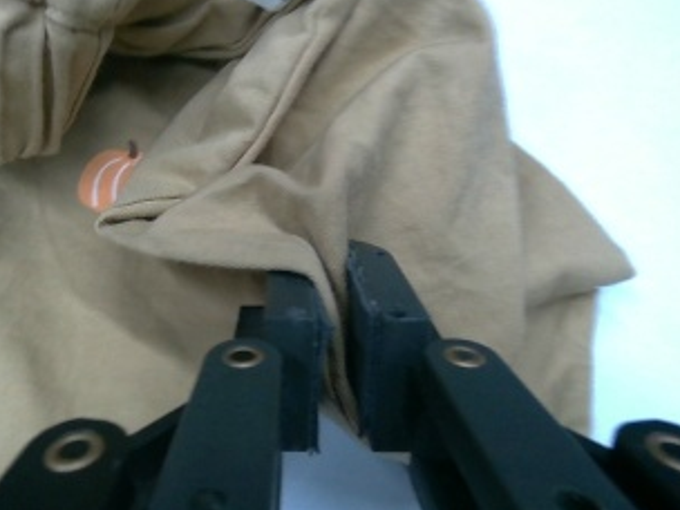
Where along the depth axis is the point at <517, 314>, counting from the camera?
About 112 mm.
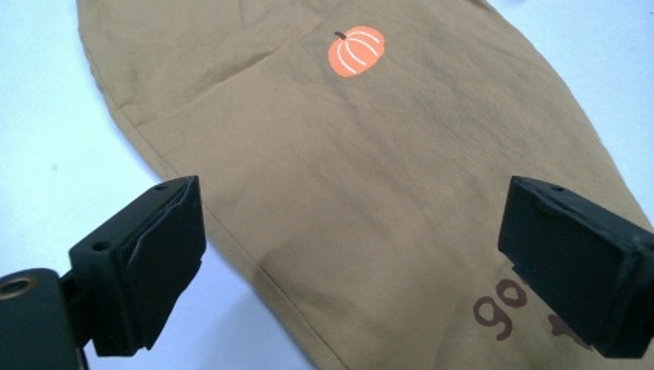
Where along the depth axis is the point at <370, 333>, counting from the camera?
About 109 mm.
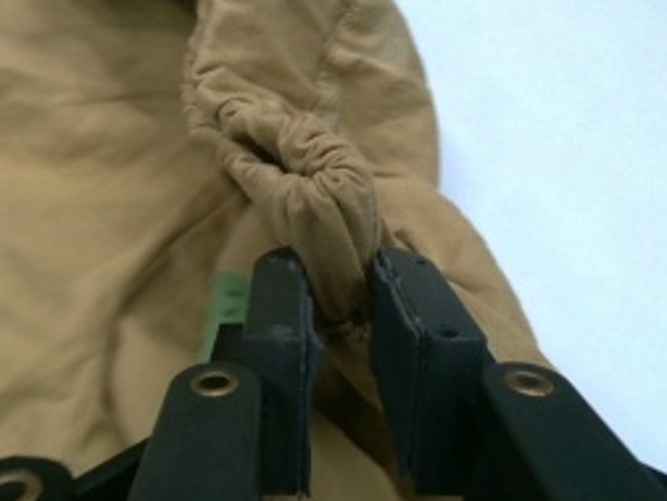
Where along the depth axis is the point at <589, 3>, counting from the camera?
About 256 mm.
